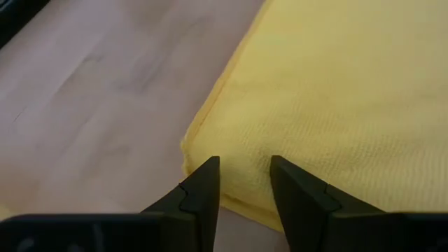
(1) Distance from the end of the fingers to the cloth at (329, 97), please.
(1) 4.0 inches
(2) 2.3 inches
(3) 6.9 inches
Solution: (2)
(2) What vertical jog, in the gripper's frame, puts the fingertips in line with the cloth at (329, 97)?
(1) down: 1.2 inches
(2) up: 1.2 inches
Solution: (2)
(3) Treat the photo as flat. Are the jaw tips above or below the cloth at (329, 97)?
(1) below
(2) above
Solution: (1)
